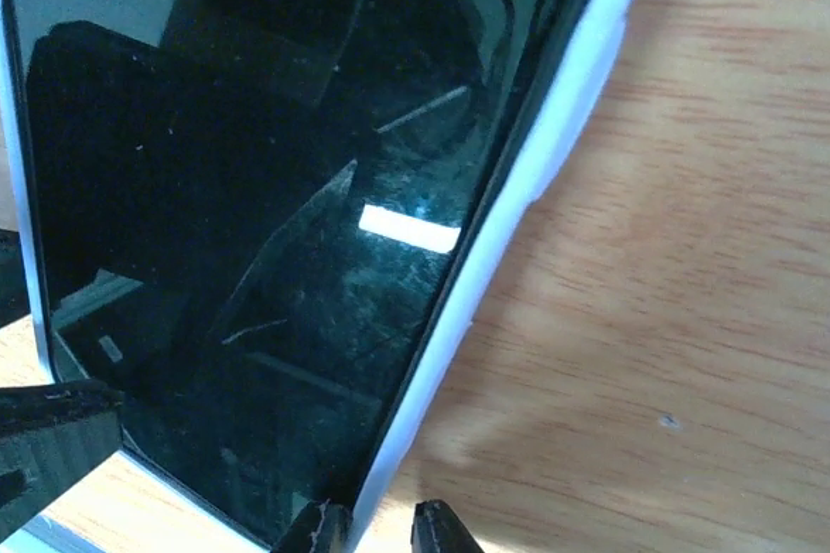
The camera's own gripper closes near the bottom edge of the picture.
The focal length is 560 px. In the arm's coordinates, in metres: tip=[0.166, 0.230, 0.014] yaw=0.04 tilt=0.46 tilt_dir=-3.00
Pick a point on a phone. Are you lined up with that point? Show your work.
Phone: pixel (275, 190)
Where the gripper would land: (377, 528)
Error right in the picture ≈ -0.014 m
Error up in the picture ≈ 0.058 m
Picture right, in the arm's axes = (cos(yaw), sin(yaw)) = (cos(0.04), sin(0.04)) = (0.999, 0.040)
Picture up, in the arm's axes = (-sin(yaw), cos(yaw)) = (-0.040, 0.999)
Move = error right × picture right + error up × picture up = -0.014 × (0.999, 0.040) + 0.058 × (-0.040, 0.999) = (-0.016, 0.057) m
Goal = tip + move = (0.166, 0.230) + (-0.016, 0.057) = (0.150, 0.287) m
Length of the move = √((-0.016)² + 0.057²) = 0.059 m
Lined up (within 0.02 m)? 0.059 ≥ 0.02, so no
